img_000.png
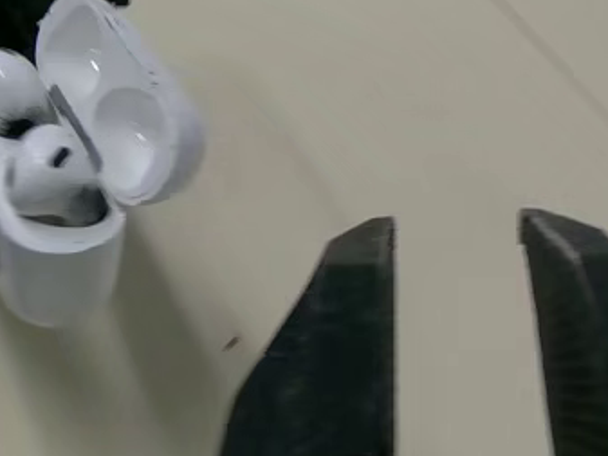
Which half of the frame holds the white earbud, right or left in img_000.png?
Left
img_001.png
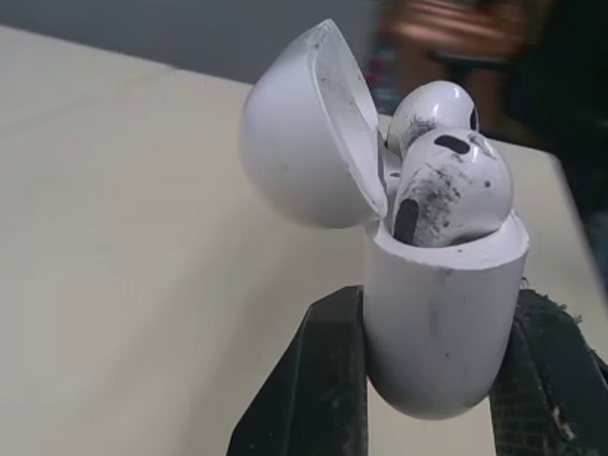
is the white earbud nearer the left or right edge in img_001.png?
Right
